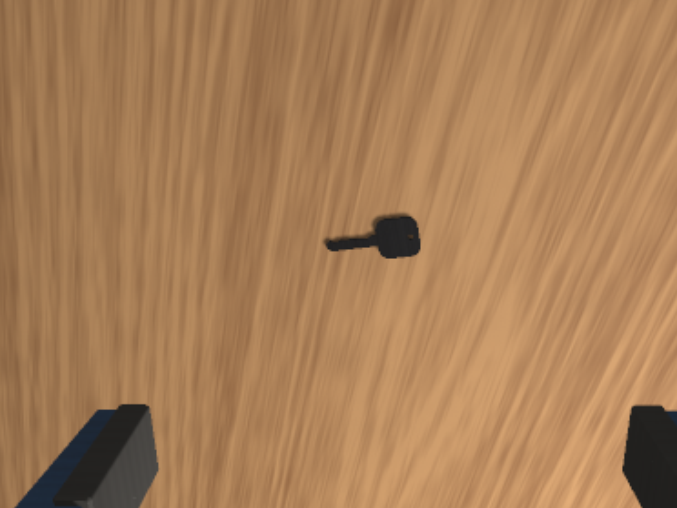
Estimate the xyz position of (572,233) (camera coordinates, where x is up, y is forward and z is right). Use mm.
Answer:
(13, 358, 147)

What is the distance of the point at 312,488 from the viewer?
1.621ft

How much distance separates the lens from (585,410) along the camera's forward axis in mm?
418

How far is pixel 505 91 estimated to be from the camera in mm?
325

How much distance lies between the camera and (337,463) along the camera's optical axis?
0.477 metres

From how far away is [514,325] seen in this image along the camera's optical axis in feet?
1.294

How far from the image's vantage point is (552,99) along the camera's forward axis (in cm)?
32.3

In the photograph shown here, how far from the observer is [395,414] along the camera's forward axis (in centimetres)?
44.5

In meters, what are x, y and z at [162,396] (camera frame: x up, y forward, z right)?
(-0.108, 0.471, -0.133)

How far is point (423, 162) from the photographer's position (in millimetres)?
352
